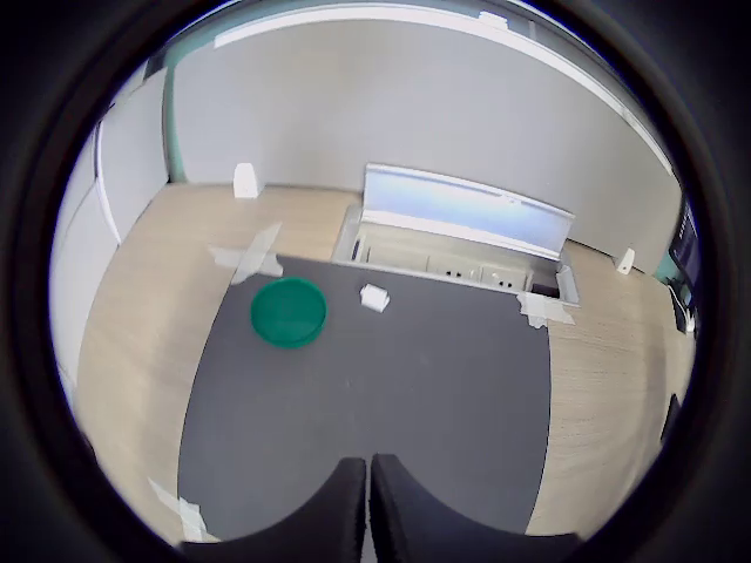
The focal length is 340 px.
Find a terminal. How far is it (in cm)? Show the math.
Location: (374, 299)
Opposite edges: (361, 293), (388, 303)
Apparent span = sqrt((388 - 361)^2 + (303 - 293)^2) = 29 px
Physical span: about 3.1 cm
Depth = focal length * physical span / apparent span = 340 * 3.1 / 29 = 36.3 cm
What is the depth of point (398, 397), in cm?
30.4
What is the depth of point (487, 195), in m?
0.403
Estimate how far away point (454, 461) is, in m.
0.266
